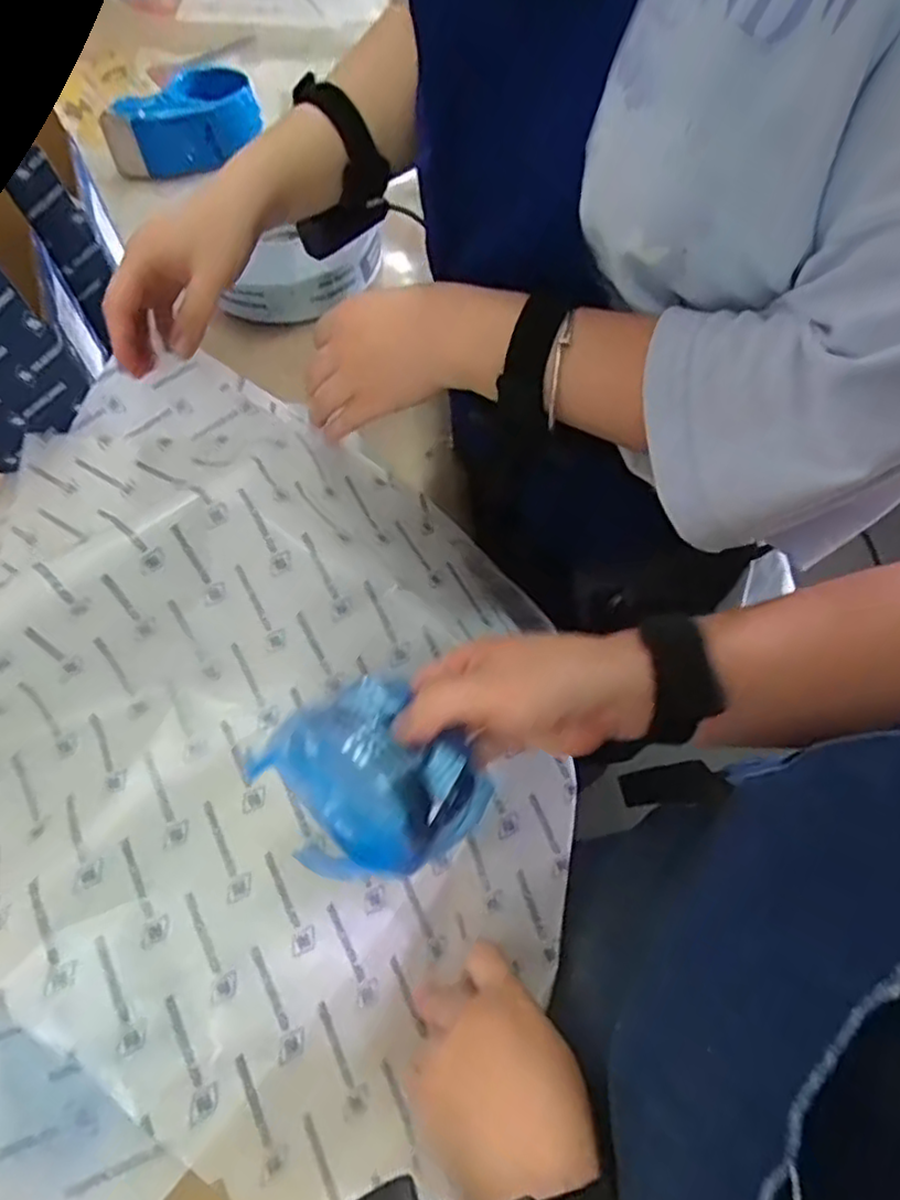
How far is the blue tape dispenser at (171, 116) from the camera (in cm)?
71.9
